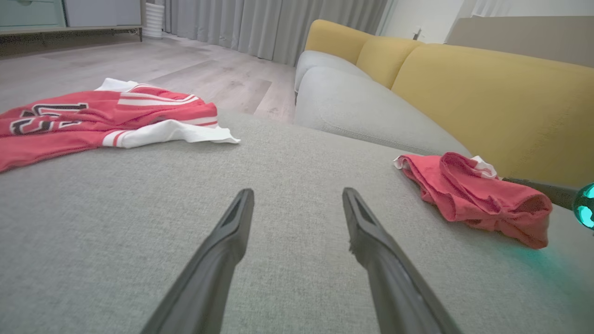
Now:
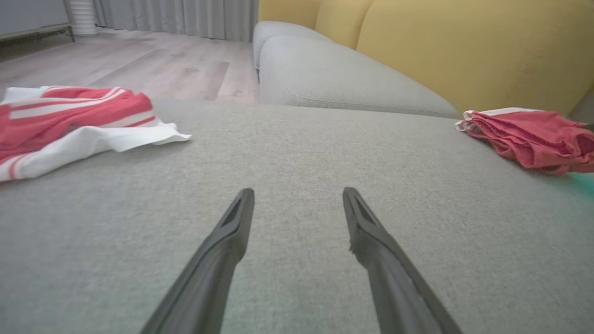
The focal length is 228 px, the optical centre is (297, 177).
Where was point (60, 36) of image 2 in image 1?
[130, 34]
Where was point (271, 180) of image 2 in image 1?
[294, 184]
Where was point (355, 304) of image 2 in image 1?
[339, 279]
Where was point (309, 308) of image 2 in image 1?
[306, 272]
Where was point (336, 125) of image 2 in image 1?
[355, 153]
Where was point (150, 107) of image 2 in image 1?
[215, 114]
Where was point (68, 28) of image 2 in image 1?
[139, 29]
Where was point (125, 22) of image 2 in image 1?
[188, 31]
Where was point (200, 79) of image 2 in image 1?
[243, 93]
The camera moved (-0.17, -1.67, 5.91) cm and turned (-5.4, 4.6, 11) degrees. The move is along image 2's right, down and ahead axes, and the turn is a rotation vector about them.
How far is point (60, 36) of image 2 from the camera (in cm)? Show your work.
Match in image 1: (130, 34)
Lens distortion: too large to triangulate
Depth ≈ 214.3 cm
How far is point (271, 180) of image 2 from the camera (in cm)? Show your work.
Match in image 1: (294, 184)
Lens distortion: small
With the camera's turn undone = (294, 184) rotated by (5.4, -4.6, -11) degrees = (275, 165)
Disparity in y = 165 - 180 = -15 px
Pixels from centre = 165 - 177 = -12 px
Depth = (focal length * move down - pixels from centre * move ahead) / disparity = (228 * (-1.67) - (-12) * 5.91) / (-15) = (-380.76 - (-70.92)) / (-15) = -309.84 / (-15) = 20.7 cm
